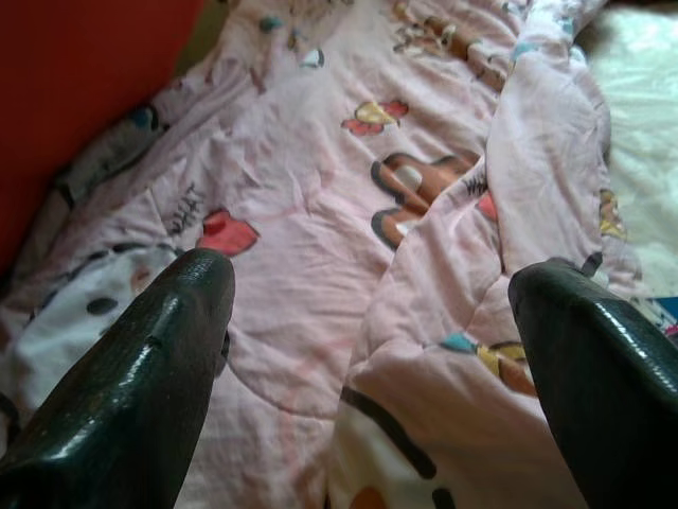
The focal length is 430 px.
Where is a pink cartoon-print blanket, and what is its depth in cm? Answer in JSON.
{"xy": [382, 156], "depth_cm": 51.9}
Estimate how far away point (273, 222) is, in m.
0.43
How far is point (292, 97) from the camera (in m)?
0.59
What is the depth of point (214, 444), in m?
0.28
